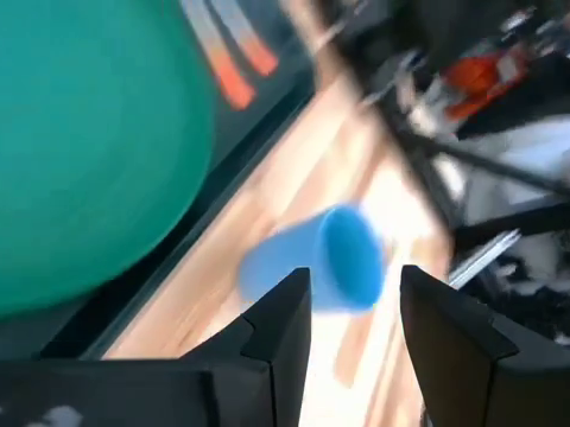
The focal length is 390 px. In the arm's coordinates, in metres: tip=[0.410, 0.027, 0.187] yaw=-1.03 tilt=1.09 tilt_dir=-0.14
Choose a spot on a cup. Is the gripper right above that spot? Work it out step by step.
Cup: at (333, 244)
Going straight down, the gripper lands at: (90, 332)
Offset right in the picture ≈ 0.145 m
Offset up in the picture ≈ 0.078 m
Picture right, in the arm's axes = (cos(yaw), sin(yaw)) = (cos(-1.03), sin(-1.03)) = (0.515, -0.857)
Picture up, in the arm's axes = (-sin(yaw), cos(yaw)) = (0.857, 0.515)
Move = offset right × picture right + offset up × picture up = 0.145 × (0.515, -0.857) + 0.078 × (0.857, 0.515) = (0.142, -0.084) m
Target = tip + move = (0.410, 0.027) + (0.142, -0.084) = (0.552, -0.057) m
Length of the move = √(0.142² + (-0.084)²) = 0.165 m
Lined up (within 0.02 m)? 0.165 ≥ 0.02, so no
